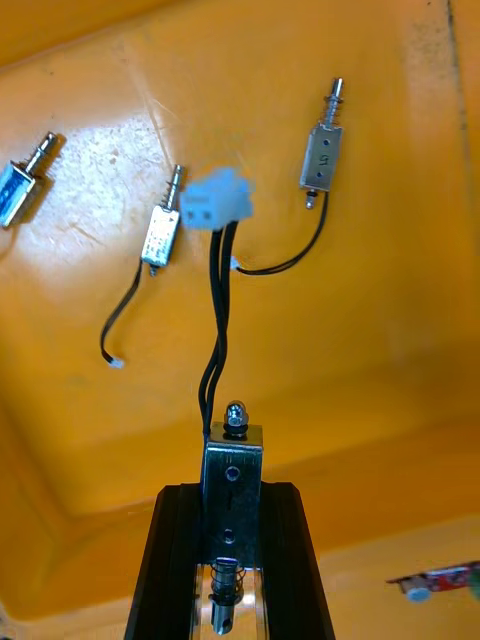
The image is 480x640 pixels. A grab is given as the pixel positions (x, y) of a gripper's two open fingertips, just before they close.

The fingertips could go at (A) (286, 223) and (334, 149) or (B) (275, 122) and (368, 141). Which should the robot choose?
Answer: B

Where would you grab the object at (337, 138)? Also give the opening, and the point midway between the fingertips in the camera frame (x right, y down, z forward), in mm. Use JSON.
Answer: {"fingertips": [[283, 140], [354, 153]], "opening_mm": 38, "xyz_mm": [45, -83, 199]}

